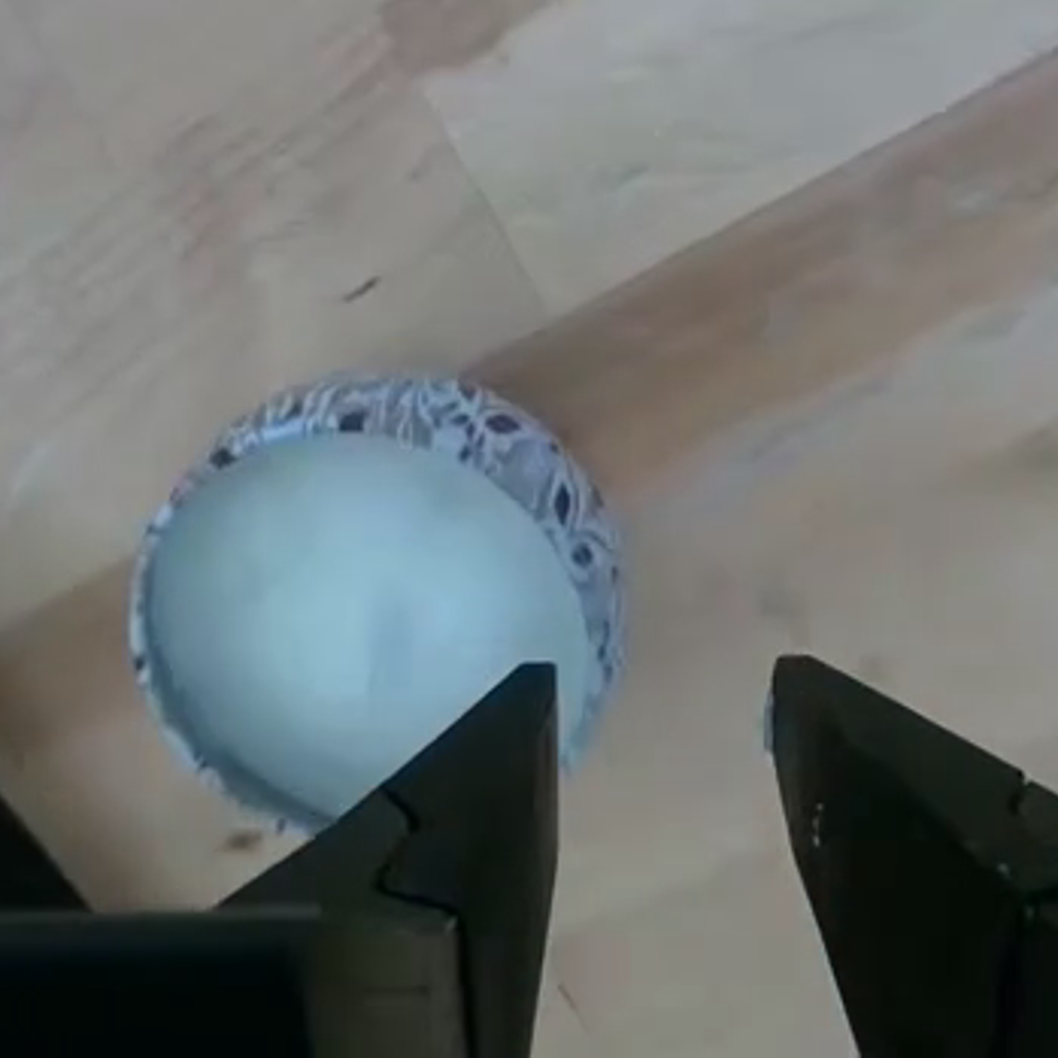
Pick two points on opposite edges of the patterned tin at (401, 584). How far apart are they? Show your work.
Real size ≈ 6.7 cm
Opposite edges: (130, 656), (611, 529)
Size in the image = √((611 − 130)² + (656 − 529)²) = 497 px
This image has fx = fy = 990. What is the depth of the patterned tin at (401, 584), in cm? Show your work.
Distance from the camera = focal length × real size ÷ size in the image = 990 × 6.7 ÷ 497 = 13.3 cm
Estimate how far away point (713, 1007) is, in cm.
18.5
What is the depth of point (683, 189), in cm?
13.8
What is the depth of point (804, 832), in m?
0.09
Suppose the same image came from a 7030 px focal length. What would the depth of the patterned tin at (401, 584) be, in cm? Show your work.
Distance from the camera = focal length × real size ÷ size in the image = 7030 × 6.7 ÷ 497 = 94.8 cm
